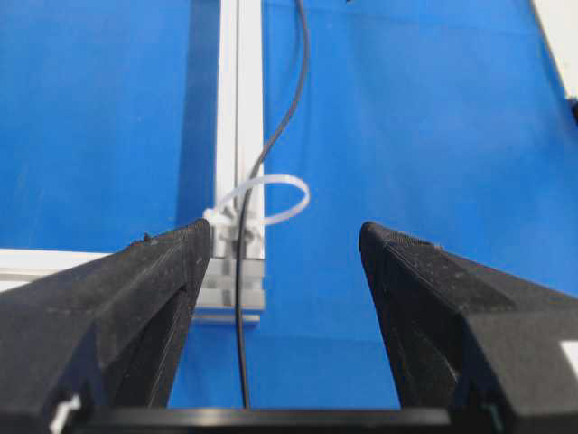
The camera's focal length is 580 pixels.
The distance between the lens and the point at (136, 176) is 36 cm.
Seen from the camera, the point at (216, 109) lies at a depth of 40 cm.
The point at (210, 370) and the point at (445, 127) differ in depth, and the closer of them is the point at (210, 370).
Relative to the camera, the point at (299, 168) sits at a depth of 39 cm.
